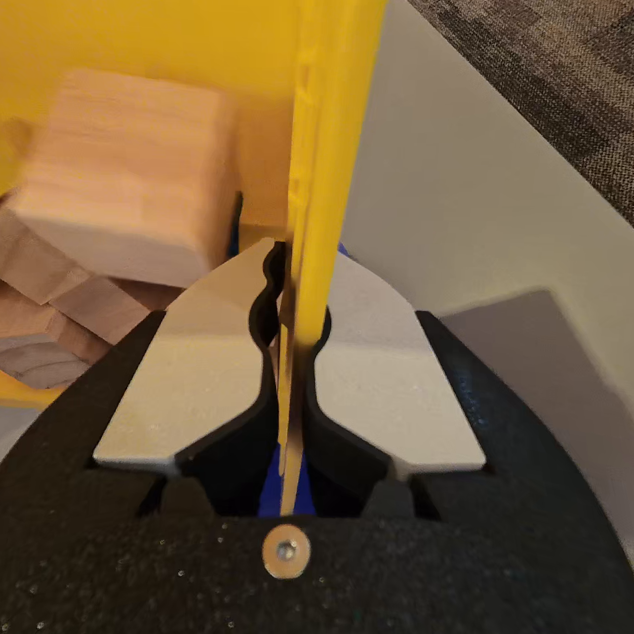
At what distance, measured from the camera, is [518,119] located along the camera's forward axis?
0.261m

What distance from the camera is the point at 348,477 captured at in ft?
0.247

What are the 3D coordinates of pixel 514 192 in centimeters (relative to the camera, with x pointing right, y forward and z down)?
(12.2, 25.0, -8.0)

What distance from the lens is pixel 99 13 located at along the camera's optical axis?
0.382ft

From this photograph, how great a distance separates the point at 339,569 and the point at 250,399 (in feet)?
0.102

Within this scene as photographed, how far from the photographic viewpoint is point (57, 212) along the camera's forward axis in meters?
0.105

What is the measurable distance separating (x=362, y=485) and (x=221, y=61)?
13.6 cm

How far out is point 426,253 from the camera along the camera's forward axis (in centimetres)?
26.7

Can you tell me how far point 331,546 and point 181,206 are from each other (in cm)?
9.0

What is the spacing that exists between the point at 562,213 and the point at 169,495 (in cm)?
25.2

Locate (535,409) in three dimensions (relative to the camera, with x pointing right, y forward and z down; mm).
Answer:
(109, 215, 44)

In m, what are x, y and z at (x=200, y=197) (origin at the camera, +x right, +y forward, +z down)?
(-0.034, 0.109, -0.035)

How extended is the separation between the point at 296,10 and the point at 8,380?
22.9 centimetres

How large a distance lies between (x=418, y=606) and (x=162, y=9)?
0.527 feet

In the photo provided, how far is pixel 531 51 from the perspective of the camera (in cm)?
101.8

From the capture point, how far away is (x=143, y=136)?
10.9 centimetres

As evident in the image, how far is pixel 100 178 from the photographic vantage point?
0.106m

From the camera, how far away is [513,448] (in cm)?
7.1
